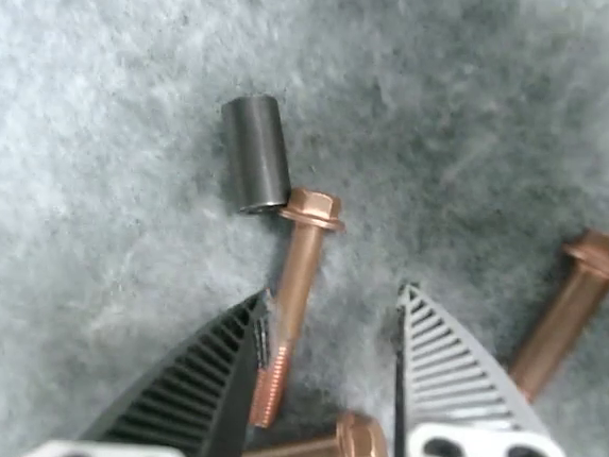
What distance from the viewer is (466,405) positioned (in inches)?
3.33

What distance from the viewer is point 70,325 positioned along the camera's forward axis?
0.544 feet

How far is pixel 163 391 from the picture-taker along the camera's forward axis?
0.302 feet

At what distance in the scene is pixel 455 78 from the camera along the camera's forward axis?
0.140 metres

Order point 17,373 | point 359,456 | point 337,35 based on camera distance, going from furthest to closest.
point 17,373 → point 337,35 → point 359,456

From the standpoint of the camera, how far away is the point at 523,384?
126mm

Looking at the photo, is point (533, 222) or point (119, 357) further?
point (119, 357)

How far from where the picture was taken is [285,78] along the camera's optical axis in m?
0.152

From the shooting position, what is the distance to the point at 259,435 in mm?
148

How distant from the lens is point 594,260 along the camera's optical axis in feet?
0.388

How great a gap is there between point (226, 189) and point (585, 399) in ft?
0.389

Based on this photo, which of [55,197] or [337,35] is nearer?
[337,35]

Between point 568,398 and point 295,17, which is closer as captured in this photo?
point 568,398

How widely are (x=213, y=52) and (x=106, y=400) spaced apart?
122 mm

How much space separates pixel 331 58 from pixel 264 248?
6.2cm

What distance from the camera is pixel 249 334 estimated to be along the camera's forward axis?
4.48 inches

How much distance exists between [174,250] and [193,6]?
0.268ft

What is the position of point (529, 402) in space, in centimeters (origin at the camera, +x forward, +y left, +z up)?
(12.6, -5.9, -4.5)

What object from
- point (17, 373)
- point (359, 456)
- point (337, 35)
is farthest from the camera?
point (17, 373)

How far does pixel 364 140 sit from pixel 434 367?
0.074 metres

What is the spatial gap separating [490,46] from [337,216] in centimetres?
6.4

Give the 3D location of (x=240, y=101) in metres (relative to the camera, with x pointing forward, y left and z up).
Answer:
(0.141, 0.019, 0.037)

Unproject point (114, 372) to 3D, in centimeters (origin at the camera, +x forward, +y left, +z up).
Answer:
(16.1, 6.5, -4.9)
